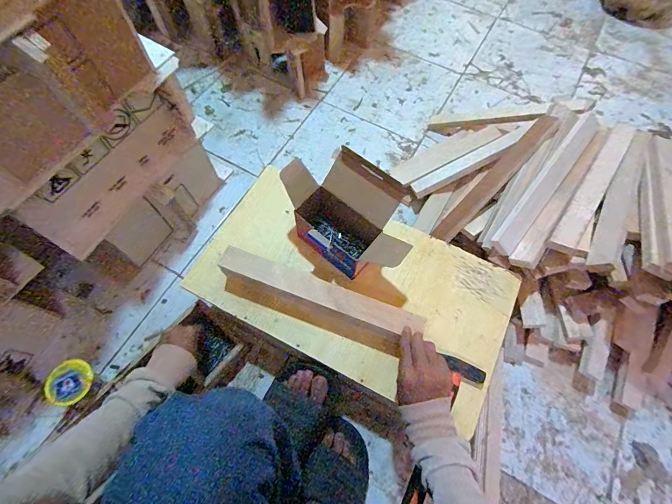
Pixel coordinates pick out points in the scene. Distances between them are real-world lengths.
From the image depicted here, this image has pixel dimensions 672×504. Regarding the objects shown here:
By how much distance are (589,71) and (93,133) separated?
125.0 centimetres

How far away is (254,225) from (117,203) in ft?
0.86

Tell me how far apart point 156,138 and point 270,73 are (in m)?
0.46

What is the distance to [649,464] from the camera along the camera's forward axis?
0.63m

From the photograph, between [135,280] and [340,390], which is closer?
[340,390]

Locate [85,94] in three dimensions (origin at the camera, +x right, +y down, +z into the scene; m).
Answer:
(-0.360, -0.226, 0.514)

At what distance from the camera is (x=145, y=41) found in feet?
1.89

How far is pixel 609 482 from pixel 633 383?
0.584 ft

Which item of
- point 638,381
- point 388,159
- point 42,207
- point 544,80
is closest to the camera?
point 42,207

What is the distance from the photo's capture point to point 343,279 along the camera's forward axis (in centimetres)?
63.7

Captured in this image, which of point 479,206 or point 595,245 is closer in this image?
point 595,245

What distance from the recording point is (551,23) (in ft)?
3.67

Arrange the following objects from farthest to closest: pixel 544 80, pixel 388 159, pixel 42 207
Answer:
pixel 544 80 > pixel 388 159 > pixel 42 207

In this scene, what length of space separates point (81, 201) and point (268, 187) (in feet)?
1.05

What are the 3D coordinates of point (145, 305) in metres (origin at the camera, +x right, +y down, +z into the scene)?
(-0.400, 0.111, 0.749)

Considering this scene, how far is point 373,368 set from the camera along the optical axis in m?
0.57

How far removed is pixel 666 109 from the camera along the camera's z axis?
957mm

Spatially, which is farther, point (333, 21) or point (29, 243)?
point (333, 21)

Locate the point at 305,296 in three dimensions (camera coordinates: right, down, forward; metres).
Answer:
(-0.049, 0.071, 0.575)

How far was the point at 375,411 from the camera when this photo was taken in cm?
66.3

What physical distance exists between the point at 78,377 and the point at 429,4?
1354 millimetres

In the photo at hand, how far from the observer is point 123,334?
721mm

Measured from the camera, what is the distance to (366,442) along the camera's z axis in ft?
2.12
